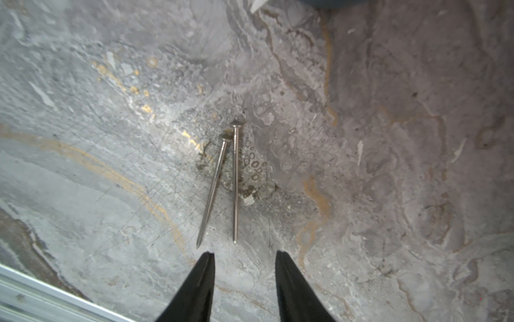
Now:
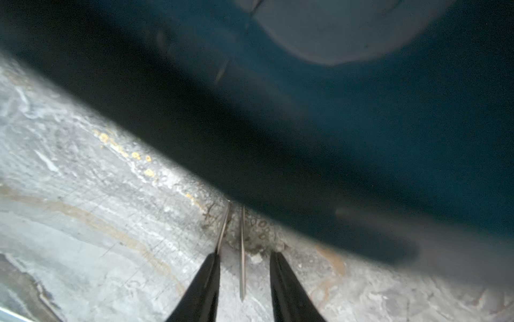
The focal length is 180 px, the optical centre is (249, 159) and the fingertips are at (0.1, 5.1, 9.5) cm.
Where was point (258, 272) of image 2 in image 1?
[250, 215]
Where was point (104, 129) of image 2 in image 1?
[101, 60]
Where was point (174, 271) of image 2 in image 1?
[170, 215]
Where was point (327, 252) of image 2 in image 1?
[314, 193]
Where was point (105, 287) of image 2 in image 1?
[101, 233]
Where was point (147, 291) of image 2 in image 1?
[143, 237]
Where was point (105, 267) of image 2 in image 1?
[101, 212]
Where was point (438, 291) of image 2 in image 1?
[410, 230]
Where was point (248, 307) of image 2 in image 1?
[241, 251]
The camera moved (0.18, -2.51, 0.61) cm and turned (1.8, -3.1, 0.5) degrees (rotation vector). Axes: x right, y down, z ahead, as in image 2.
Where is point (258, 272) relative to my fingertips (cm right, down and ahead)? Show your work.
In image 1: (250, 215)
Lens distortion: small
Corrected for the turn = (250, 215) rotated by (-1.8, 3.1, -0.5) degrees = (260, 221)
Shift in y = 221 - 272 = -51 px
Pixels from centre = 221 - 159 = 62 px
Depth = (focal length * move down - pixels from centre * move ahead) / shift = (180 * (-2.51) - 62 * 0.61) / (-51) = (-451.8 - 37.82) / (-51) = -489.62 / (-51) = 9.6 cm
Right of the camera: about 0.5 cm
Down from the camera: about 5.6 cm
From the fingertips = (right, down, depth) - fingertips = (0.5, 5.6, 9.6) - (0.1, 5.1, 9.5) = (0.4, 0.5, 0.1) cm
Between the fingers? yes
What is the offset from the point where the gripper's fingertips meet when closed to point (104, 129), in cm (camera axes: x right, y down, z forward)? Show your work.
In image 1: (101, 60)
Lens distortion: small, but non-square pixels can throw off triangulation
Estimated depth: about 7.7 cm
Right of the camera = (x - centre x) * depth / focal length = (104 - 249) * 7.7 / 180 = -6.2 cm
Down from the camera = (y - centre y) * depth / focal length = (129 - 159) * 7.7 / 180 = -1.3 cm
From the fingertips = (right, down, depth) - fingertips = (-6.2, -1.3, 7.7) - (0.1, 5.1, 9.5) = (-6.3, -6.4, -1.8) cm
Between the fingers? no
